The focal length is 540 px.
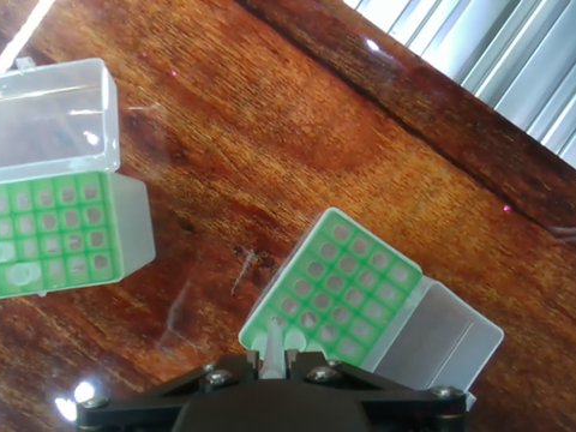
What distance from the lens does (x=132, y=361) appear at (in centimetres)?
53.8

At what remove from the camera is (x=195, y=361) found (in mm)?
539

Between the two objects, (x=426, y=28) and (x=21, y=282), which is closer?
(x=21, y=282)

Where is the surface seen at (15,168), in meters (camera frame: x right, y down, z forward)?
(-0.209, -0.036, 0.413)

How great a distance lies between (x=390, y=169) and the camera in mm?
538

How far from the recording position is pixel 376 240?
0.407 metres

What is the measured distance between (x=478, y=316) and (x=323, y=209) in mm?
174

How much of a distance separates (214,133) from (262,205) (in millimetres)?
86

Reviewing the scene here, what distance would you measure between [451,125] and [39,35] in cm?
41.6

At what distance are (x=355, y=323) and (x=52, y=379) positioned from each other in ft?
1.065

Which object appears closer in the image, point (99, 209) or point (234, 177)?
point (99, 209)

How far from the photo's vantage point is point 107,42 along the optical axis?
1.746ft

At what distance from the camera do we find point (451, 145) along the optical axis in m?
0.538

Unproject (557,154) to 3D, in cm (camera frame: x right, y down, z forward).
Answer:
(26.6, -6.1, 54.1)

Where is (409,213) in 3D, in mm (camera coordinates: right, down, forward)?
(121, -3, 539)

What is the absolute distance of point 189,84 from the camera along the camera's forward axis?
534mm

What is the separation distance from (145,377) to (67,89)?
28.3 cm

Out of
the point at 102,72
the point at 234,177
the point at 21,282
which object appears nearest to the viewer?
the point at 21,282

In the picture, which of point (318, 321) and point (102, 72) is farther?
point (102, 72)

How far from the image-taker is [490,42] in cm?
53.8

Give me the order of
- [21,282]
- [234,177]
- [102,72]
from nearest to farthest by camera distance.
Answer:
1. [21,282]
2. [102,72]
3. [234,177]

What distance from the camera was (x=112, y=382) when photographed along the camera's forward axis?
1.765 ft

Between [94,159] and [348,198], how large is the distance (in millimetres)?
244
